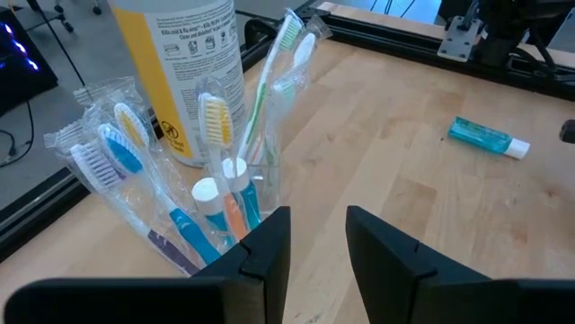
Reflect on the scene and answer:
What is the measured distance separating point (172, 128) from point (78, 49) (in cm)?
269.3

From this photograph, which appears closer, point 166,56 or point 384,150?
point 166,56

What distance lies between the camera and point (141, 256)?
0.285 metres

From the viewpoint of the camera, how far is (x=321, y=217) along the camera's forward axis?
1.028 feet

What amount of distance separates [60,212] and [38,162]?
5.299 feet

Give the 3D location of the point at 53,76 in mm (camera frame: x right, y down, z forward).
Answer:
(-1610, -603, 1960)

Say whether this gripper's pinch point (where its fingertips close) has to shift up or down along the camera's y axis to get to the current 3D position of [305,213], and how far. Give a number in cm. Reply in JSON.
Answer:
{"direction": "down", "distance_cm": 3.4}

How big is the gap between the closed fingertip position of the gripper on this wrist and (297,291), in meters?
0.180

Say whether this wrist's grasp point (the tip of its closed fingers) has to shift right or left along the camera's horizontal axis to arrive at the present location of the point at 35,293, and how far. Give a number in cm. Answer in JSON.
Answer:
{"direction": "left", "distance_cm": 4.1}

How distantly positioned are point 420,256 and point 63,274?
1.090 ft

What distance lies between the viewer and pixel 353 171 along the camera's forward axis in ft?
1.167

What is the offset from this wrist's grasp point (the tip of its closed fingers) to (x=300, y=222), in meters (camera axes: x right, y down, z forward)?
(0.001, 0.042, 0.200)

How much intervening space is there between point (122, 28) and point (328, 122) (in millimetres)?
267

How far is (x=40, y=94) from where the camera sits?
6.304ft

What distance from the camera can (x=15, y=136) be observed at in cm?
165.0

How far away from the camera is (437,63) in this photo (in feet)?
1.671

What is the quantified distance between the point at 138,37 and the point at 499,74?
1.726 ft

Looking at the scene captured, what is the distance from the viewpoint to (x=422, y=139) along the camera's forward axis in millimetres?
392

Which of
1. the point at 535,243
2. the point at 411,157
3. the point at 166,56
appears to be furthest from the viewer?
the point at 411,157

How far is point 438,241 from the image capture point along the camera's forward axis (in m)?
0.293

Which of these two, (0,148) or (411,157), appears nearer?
(411,157)

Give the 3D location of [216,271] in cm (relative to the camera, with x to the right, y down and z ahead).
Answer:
(-1.5, 2.2, 6.1)

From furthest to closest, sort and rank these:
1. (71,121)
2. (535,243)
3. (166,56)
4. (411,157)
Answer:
(71,121) → (411,157) → (535,243) → (166,56)

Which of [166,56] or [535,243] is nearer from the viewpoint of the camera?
[166,56]

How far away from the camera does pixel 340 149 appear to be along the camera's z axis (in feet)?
1.250

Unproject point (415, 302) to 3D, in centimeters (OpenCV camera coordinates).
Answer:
(2.5, 2.8, 5.8)

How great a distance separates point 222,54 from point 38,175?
170.9cm
